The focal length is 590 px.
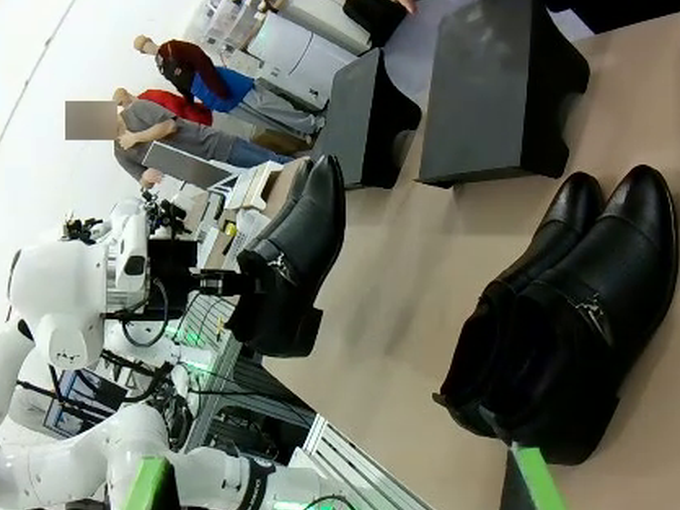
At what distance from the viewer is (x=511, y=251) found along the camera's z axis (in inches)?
25.78

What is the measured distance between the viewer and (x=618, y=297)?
42.5cm

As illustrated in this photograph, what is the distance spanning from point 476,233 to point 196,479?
2.098ft

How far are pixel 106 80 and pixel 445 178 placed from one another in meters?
3.437

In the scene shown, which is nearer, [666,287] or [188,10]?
[666,287]

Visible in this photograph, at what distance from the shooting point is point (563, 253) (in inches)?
19.82

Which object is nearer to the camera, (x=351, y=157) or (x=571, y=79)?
(x=571, y=79)

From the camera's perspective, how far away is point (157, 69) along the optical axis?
145.47 inches

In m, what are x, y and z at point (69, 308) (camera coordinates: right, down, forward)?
(-0.334, 0.062, 0.674)

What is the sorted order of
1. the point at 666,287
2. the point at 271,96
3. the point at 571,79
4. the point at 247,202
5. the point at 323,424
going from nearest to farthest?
the point at 666,287 → the point at 571,79 → the point at 323,424 → the point at 247,202 → the point at 271,96

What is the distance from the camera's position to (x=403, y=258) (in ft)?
2.870

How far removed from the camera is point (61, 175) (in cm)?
354.2

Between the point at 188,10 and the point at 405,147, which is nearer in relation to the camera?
the point at 405,147

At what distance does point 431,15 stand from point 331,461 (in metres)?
3.275

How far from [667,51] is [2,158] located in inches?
149.92

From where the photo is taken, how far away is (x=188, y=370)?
221.7 cm

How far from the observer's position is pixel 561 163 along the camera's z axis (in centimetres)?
63.2

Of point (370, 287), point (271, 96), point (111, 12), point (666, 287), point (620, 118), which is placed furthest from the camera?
point (271, 96)

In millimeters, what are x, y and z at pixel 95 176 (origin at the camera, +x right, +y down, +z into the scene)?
(-1593, -535, 3628)

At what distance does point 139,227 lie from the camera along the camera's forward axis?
0.680 meters

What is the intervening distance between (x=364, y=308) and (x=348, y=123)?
1.182ft

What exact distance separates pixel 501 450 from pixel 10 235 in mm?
3751

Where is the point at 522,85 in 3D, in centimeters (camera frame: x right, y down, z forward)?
(20.0, -18.8, 61.2)
